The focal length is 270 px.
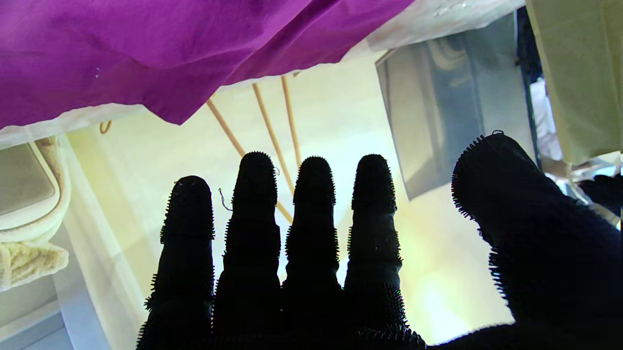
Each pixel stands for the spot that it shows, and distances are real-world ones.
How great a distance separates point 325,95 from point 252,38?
396 millimetres

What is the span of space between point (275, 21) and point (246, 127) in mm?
353

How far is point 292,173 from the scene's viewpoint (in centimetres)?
58.6

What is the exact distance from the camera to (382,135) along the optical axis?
672 mm

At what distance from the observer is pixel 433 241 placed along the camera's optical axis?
76.2 cm

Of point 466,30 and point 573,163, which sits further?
point 466,30

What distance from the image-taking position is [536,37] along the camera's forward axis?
0.30m

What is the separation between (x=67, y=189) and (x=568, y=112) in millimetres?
693

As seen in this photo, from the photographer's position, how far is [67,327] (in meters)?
0.35

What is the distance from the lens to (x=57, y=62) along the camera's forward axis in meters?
0.20

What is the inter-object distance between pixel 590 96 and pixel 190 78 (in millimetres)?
448

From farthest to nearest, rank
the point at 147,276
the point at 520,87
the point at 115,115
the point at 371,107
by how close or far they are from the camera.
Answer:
the point at 520,87, the point at 371,107, the point at 147,276, the point at 115,115

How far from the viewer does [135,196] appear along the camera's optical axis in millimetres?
451

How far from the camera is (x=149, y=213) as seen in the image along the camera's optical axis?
455 mm

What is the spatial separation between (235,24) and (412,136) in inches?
23.91

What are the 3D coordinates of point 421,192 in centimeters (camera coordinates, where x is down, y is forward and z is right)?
(3.8, 74.0, 31.8)

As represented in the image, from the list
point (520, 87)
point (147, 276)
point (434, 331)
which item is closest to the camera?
point (147, 276)

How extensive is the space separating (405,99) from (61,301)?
774 millimetres

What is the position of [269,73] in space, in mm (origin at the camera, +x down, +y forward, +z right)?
(-168, 427, -60)

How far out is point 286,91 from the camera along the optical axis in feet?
1.84

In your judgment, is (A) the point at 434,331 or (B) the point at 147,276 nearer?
(B) the point at 147,276

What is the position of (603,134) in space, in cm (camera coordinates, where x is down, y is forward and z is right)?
(-5.1, 29.9, 34.0)
